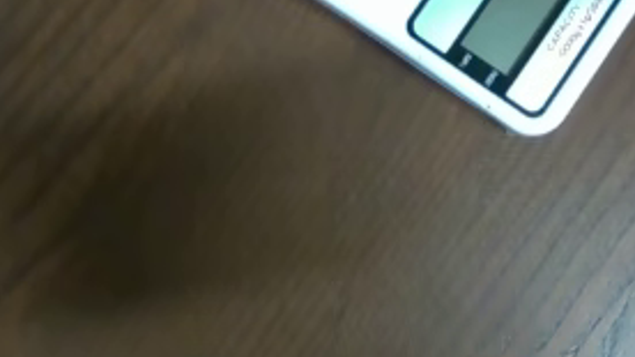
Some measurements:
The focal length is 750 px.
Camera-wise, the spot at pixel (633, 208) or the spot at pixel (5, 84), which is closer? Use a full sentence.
Of the spot at pixel (633, 208) and the spot at pixel (5, 84), the lower depth value goes to the spot at pixel (633, 208).
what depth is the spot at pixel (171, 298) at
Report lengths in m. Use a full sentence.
The distance from the camera to the spot at pixel (171, 298) is 0.278 metres.
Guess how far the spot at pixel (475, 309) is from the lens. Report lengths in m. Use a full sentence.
The distance from the camera to the spot at pixel (475, 309) is 0.260 metres.
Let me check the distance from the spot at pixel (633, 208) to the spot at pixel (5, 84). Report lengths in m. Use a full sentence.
Measured point to point, the spot at pixel (633, 208) and the spot at pixel (5, 84) are 0.241 metres apart.
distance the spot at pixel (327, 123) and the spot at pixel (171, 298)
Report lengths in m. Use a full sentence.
Measured point to point, the spot at pixel (327, 123) and the spot at pixel (171, 298) are 0.085 metres apart.
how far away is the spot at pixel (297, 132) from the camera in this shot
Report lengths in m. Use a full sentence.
The photo places the spot at pixel (297, 132) at a depth of 0.275 metres.
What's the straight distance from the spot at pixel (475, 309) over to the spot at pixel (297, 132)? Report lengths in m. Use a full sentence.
The estimated distance from the spot at pixel (297, 132) to the spot at pixel (475, 309) is 0.088 metres.
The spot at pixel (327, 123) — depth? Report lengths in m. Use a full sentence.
The estimated depth of the spot at pixel (327, 123) from the camera is 0.274 metres.
